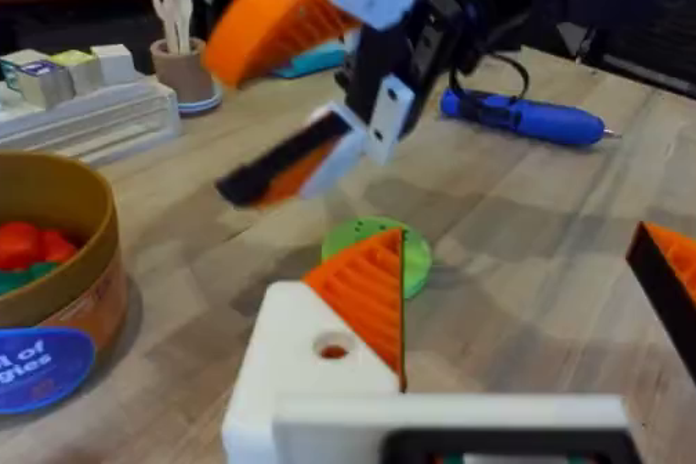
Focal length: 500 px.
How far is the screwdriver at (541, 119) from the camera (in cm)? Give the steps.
Actual size ≈ 20.6 cm
Edge pixels: (440, 97), (605, 134)
Size in the image = √((605 - 440)² + (134 - 97)²) = 169 px
Depth = focal length · actual size / size in the image = 500 · 20.6 / 169 = 60.9 cm
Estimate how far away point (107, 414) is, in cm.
28.8
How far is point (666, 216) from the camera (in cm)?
53.7
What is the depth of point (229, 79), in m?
0.206
